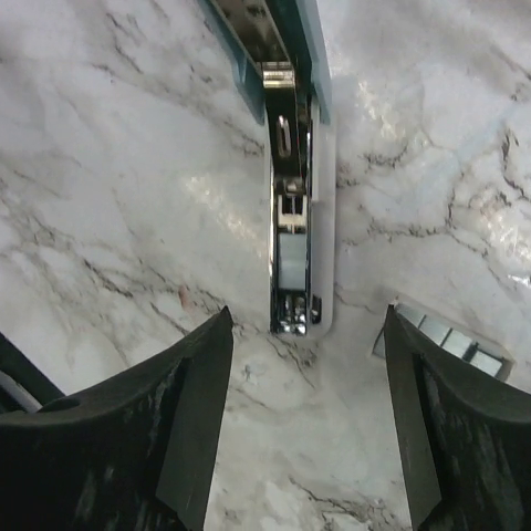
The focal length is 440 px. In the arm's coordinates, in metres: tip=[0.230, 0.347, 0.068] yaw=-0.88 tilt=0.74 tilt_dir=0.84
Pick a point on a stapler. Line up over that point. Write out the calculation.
Stapler: at (270, 38)
Spot straight below the gripper: (327, 295)
Gap right in the picture ≈ -0.006 m
Gap up in the picture ≈ 0.087 m
Picture right, in the arm's axes = (cos(yaw), sin(yaw)) = (cos(-0.88), sin(-0.88)) = (0.637, -0.771)
Picture up, in the arm's axes = (-sin(yaw), cos(yaw)) = (0.771, 0.637)
Move = gap right · picture right + gap up · picture up = -0.006 · (0.637, -0.771) + 0.087 · (0.771, 0.637) = (0.063, 0.060) m
New position = tip + move = (0.230, 0.347) + (0.063, 0.060) = (0.293, 0.407) m
Length of the move = √(0.063² + 0.060²) = 0.087 m
Lined up already (within 0.02 m)? 0.087 ≥ 0.02, so no
